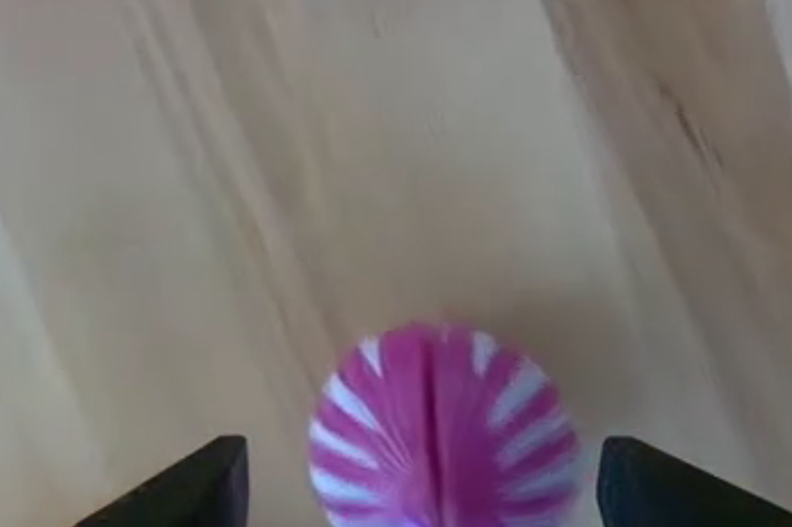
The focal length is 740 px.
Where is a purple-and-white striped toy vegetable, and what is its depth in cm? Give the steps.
Pixel: (441, 455)
Edges: (319, 406), (572, 503)
Size in pixels = sqrt((572 - 319)^2 + (503 - 406)^2) = 271 px
True size ≈ 4.9 cm
Distance from the camera = focal length * true size / size in pixels = 740 * 4.9 / 271 = 13.4 cm
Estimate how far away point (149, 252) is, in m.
0.169
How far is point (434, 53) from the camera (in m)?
0.157
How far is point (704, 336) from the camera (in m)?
0.163
